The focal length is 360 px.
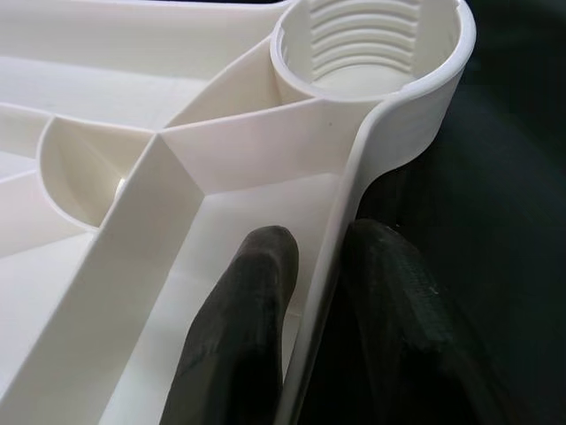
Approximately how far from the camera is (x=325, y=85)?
14.2 centimetres

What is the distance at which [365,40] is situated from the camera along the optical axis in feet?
0.45

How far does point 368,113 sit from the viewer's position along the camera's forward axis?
9.2 centimetres

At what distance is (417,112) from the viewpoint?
0.10 m

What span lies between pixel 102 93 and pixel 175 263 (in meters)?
0.11

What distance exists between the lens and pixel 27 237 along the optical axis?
0.14m

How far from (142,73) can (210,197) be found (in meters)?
0.09

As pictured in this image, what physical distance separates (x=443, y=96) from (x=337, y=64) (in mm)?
58

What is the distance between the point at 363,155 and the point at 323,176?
0.129 ft

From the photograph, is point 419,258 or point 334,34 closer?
point 419,258

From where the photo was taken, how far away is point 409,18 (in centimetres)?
12.4

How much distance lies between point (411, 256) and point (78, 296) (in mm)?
87

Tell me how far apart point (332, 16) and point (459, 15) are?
0.145ft

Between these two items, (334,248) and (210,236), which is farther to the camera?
(210,236)

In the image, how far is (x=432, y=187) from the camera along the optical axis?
0.12 m

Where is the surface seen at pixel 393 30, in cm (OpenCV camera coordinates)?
(3.9, -6.5, 12.9)

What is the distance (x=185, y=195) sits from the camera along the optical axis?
5.19 inches

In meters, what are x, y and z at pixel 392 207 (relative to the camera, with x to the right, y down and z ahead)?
(0.036, -0.001, 0.121)

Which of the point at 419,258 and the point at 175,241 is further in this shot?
the point at 175,241

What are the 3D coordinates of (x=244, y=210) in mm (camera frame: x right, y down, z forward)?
(-15, 0, 133)

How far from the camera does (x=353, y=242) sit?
82 mm
